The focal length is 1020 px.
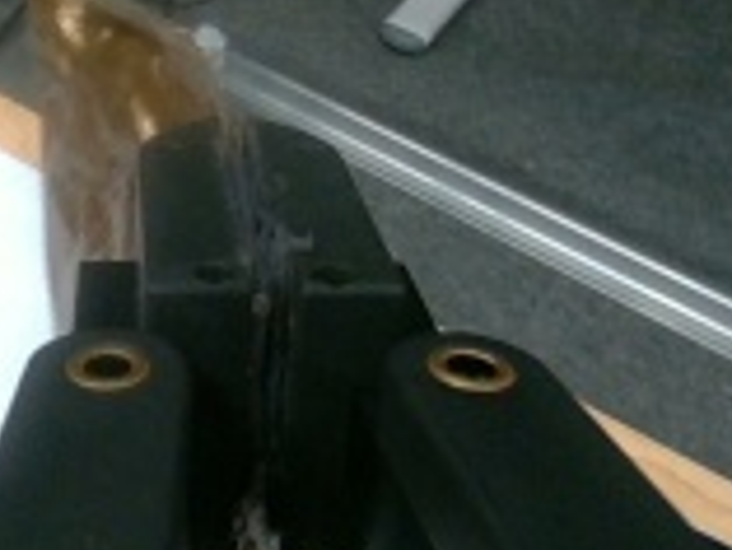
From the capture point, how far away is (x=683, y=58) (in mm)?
1562

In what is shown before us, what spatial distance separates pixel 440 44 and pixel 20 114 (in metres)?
1.10

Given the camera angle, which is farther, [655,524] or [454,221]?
[454,221]

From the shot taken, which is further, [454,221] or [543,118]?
[543,118]

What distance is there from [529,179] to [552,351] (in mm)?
253

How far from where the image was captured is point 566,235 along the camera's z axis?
4.317 feet

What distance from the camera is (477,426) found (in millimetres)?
71

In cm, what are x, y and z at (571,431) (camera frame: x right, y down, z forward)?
(1.3, 1.0, 7.2)

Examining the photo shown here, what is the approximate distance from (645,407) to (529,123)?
1.368ft

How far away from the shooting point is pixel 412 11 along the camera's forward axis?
4.828ft

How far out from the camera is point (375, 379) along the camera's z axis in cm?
8.4

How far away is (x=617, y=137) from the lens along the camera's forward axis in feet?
4.72

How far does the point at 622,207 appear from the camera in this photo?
1.37 metres

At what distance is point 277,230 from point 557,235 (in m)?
1.25

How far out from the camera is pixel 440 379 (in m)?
0.08

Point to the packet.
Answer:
(104, 104)

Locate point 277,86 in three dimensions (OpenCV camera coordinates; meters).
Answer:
(-0.121, -0.258, 1.384)

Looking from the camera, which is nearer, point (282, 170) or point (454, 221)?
point (282, 170)
